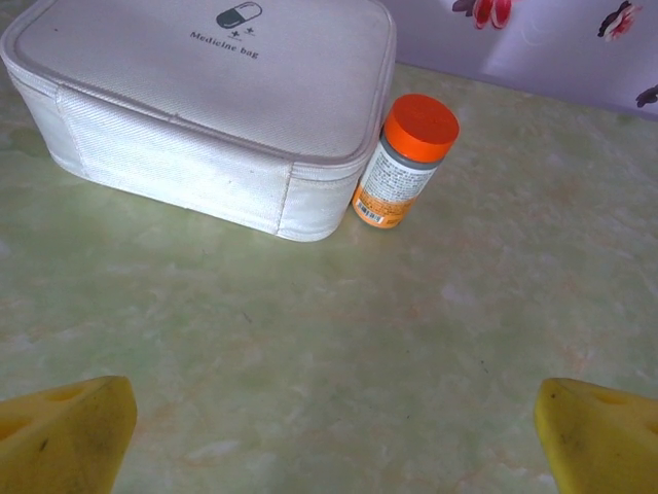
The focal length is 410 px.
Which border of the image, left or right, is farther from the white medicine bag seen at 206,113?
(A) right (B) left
A
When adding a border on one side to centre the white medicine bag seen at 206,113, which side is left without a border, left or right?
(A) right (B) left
A
